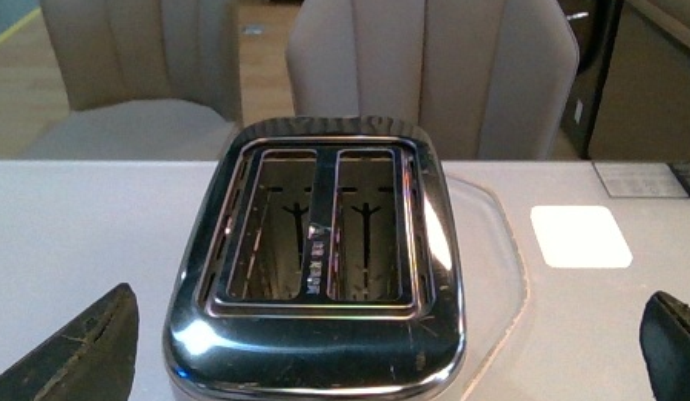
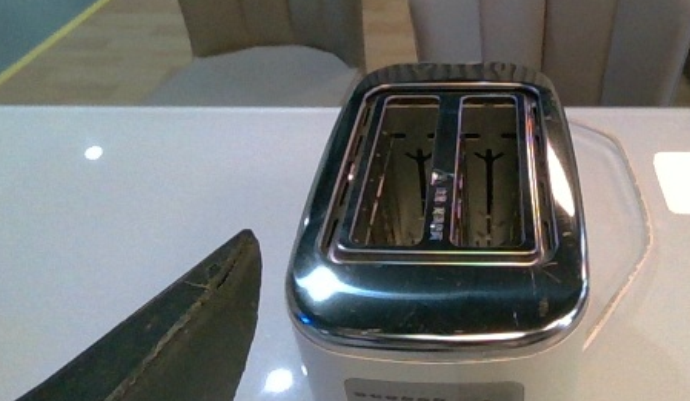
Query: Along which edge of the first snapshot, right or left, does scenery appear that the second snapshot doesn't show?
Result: right
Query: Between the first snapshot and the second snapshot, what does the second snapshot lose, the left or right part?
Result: right
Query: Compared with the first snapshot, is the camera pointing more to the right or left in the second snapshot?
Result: left
